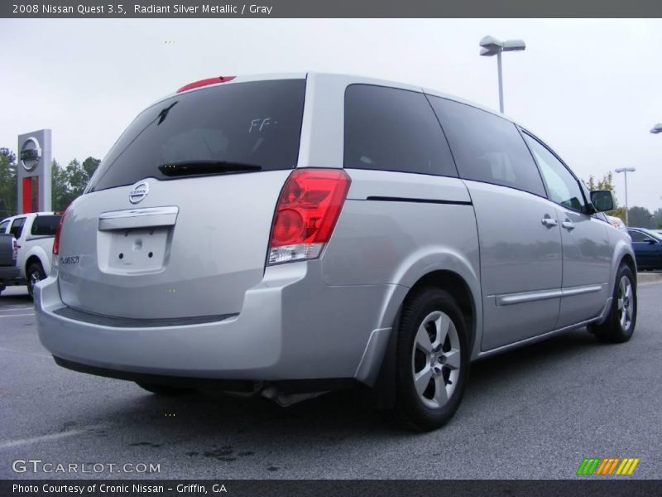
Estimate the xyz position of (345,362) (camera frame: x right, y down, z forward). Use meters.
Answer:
(0.06, 0.49, 2.91)

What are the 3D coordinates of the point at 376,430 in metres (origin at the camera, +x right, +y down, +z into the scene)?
(0.23, 0.91, 3.40)

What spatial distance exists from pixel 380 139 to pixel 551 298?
1.98m

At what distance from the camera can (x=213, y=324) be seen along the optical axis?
2.76 meters

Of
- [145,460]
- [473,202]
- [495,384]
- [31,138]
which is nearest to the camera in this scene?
[145,460]

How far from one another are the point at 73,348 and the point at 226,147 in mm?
1174

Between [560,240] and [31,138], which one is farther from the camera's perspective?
[31,138]

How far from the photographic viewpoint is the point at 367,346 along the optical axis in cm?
298

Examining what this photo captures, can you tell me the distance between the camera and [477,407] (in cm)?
386

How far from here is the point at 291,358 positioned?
2.75 m

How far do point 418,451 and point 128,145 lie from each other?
212 cm

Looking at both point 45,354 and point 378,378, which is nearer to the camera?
point 378,378

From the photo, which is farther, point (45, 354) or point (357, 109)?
point (45, 354)

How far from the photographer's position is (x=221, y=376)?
2754 mm

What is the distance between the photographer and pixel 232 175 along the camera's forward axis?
296cm

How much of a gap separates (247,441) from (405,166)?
1.56 meters

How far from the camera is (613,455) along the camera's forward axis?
302cm

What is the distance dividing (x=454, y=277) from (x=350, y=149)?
94cm

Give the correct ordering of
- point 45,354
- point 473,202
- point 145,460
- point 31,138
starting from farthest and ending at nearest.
point 31,138
point 45,354
point 473,202
point 145,460

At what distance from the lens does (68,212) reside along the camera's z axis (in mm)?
3535

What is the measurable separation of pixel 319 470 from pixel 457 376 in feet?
3.34

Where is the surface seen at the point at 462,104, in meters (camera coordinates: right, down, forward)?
(0.83, -0.90, 4.24)

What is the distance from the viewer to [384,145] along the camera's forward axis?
11.0ft
